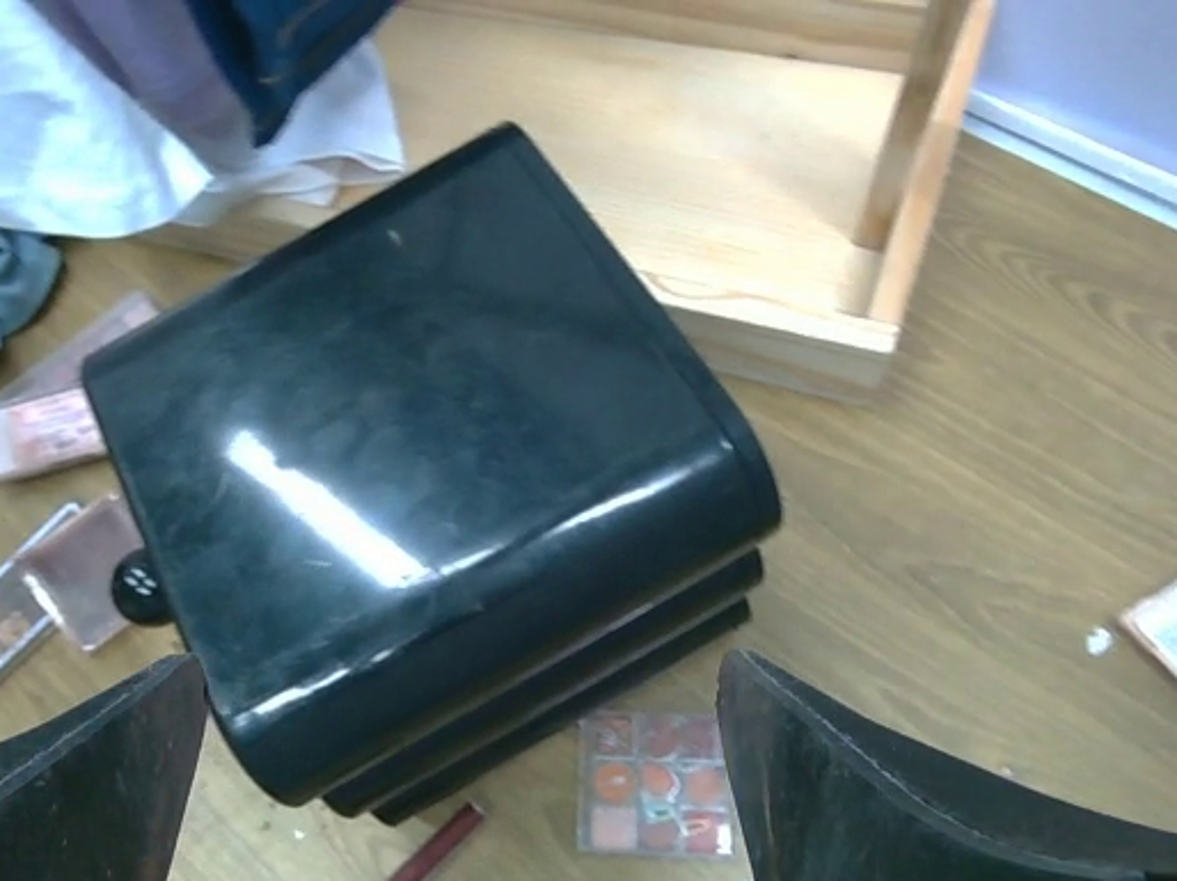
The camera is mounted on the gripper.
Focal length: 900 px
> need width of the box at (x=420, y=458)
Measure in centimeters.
18.7 cm.
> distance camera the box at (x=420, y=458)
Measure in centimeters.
29.2 cm.
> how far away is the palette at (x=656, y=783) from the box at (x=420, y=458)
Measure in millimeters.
210 mm.
